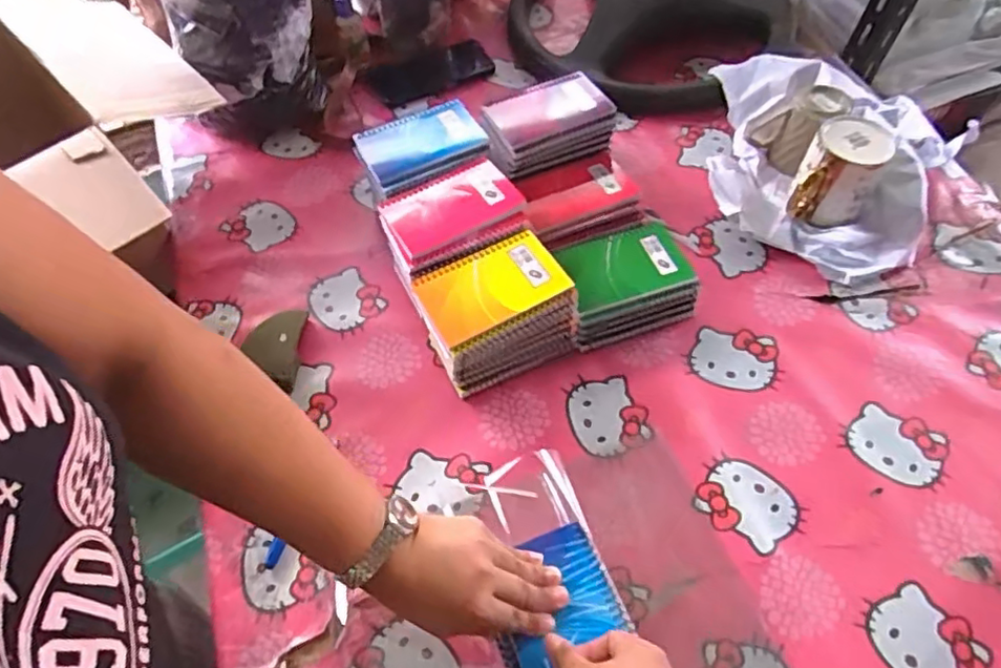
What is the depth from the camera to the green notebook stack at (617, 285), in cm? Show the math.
Edges: (578, 320), (699, 281)
Physical span across the view: about 13.4 cm
Span in the image = sqrt((699 - 578)^2 + (320 - 281)^2) = 127 px
Focal length: about 650 px
Distance from the camera = focal length * physical span / span in the image = 650 * 13.4 / 127 = 68.6 cm
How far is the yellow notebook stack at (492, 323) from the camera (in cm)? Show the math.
Edges: (431, 343), (574, 282)
Physical span across the view: about 15.4 cm
Span in the image = sqrt((574 - 431)^2 + (343 - 282)^2) = 155 px
Distance from the camera = focal length * physical span / span in the image = 650 * 15.4 / 155 = 64.6 cm
